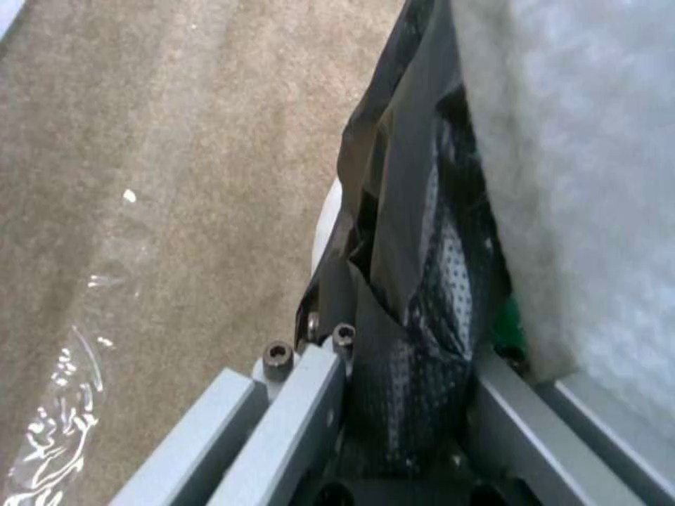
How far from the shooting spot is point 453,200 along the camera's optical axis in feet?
0.24

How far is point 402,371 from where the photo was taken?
0.07 metres

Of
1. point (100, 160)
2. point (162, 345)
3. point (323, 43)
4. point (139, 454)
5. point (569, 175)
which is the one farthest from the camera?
point (323, 43)

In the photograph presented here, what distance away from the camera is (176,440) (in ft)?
0.21

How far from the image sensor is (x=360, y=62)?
0.58 meters

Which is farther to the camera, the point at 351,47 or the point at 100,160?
the point at 351,47

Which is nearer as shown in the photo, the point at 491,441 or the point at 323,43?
the point at 491,441

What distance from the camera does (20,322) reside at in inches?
12.24

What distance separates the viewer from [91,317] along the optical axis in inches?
13.07

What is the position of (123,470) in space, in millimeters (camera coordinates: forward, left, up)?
(305, 191, -147)

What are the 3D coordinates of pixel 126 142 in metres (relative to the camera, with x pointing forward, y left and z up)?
(0.393, 0.241, 0.095)

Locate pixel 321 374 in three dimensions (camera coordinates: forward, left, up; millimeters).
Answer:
(79, 3, -21)

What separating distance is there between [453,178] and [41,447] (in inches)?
14.90

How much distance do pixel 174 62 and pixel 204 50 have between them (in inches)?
1.72

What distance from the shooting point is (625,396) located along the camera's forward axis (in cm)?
7.2

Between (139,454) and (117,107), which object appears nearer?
(139,454)

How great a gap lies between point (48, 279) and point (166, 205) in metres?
0.12

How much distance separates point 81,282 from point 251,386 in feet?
1.15

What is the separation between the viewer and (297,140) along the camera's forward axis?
48.1 cm

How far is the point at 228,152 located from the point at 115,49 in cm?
16.5

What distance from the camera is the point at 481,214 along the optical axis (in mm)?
74

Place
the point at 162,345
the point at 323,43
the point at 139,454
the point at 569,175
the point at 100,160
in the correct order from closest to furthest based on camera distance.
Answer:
the point at 569,175 → the point at 139,454 → the point at 162,345 → the point at 100,160 → the point at 323,43

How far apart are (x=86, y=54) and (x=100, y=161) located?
112mm
